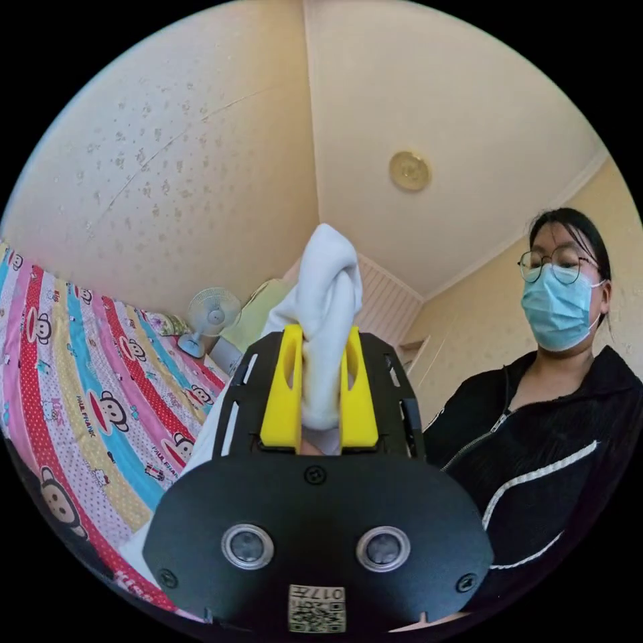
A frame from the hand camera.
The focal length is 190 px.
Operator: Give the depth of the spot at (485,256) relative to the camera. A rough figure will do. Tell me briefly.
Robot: The distance from the camera to the spot at (485,256) is 5ft.
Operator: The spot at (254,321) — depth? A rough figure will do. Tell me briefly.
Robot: The estimated depth of the spot at (254,321) from the camera is 8ft.
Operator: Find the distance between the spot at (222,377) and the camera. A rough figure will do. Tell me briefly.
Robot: The z-distance from the camera to the spot at (222,377) is 4ft.
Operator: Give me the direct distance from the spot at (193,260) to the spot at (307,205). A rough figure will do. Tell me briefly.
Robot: The spot at (307,205) lies at a distance from the spot at (193,260) of about 5ft.
